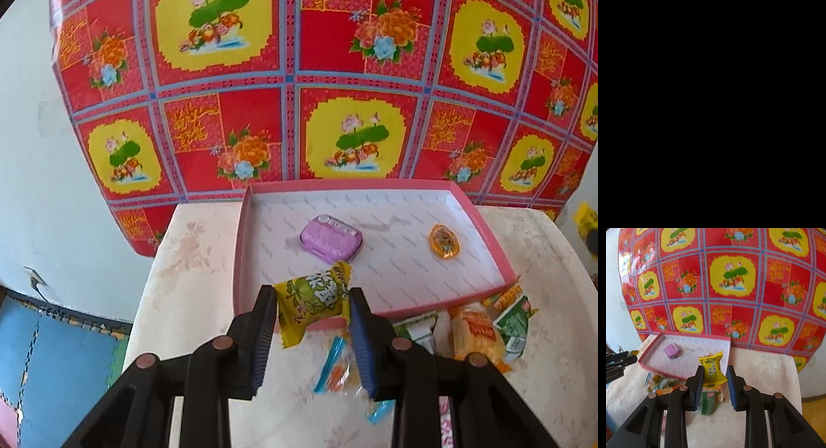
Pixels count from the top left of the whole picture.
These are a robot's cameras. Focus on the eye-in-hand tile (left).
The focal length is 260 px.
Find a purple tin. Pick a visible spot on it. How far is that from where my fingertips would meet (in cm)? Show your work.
Where the fingertips would meet: at (308, 293), depth: about 13.1 cm
Purple tin: at (330, 238), depth: about 25.6 cm
Ahead = object depth - fingertip depth = 25.6 - 13.1 = 12.5 cm
Right of the fingertips: about 2.2 cm
Down from the fingertips: about -2.2 cm
Total distance = sqrt(ahead^2 + right^2 + down^2) = sqrt(12.5^2 + 2.2^2 + (-2.2)^2) = 12.9 cm
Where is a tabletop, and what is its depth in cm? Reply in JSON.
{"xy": [188, 276], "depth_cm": 23.7}
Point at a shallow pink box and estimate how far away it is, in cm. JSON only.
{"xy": [243, 260], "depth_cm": 24.2}
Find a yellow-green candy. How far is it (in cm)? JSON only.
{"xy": [313, 301], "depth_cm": 11.1}
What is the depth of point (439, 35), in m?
0.184
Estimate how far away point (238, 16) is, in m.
0.171
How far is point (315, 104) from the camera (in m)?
0.244
